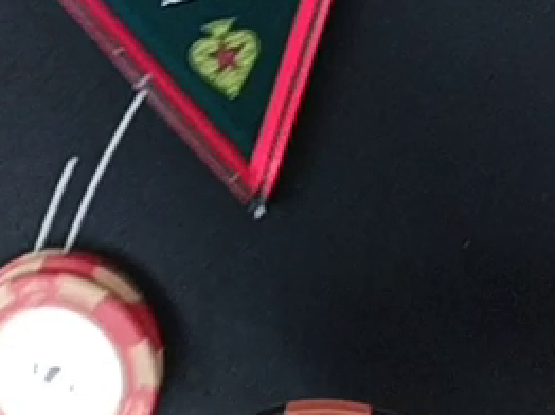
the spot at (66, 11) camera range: 137 mm
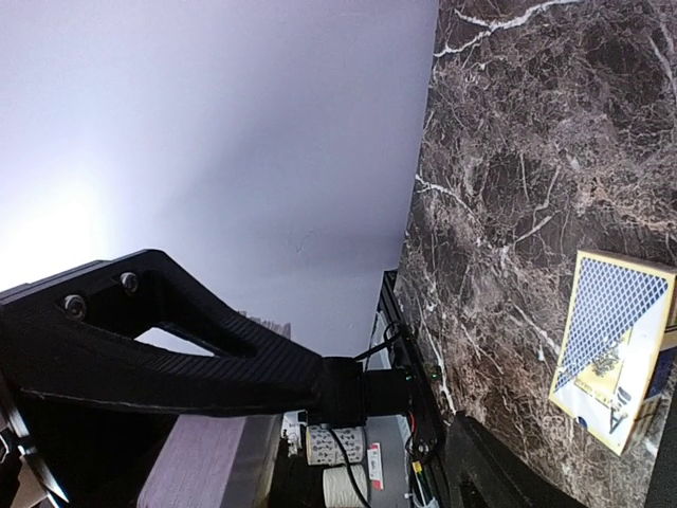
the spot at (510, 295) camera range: 258 mm
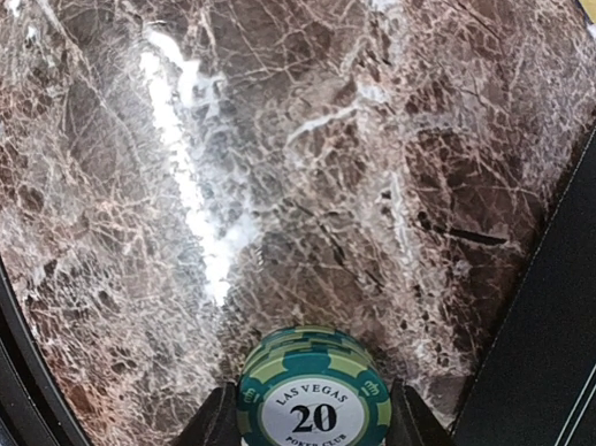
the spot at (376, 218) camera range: 98 mm
